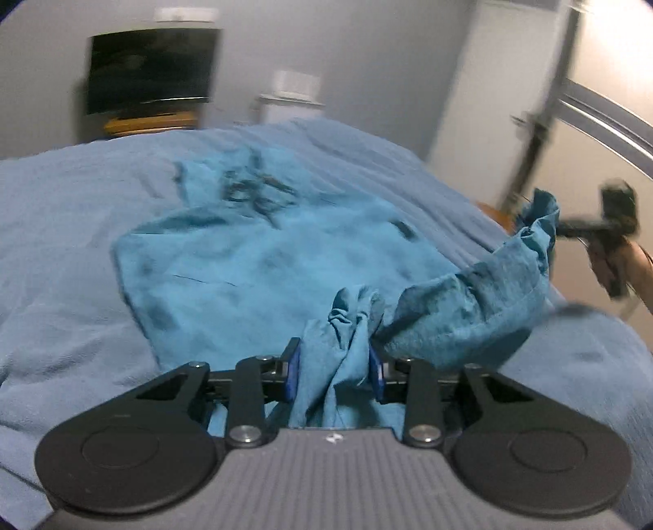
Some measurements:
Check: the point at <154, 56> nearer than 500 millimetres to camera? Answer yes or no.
No.
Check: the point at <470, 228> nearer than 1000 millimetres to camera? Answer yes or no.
Yes.
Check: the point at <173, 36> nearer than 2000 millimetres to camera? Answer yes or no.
Yes.
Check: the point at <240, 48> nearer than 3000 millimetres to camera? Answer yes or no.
Yes.
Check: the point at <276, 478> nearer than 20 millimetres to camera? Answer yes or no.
No.
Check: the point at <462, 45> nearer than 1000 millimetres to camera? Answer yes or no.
No.
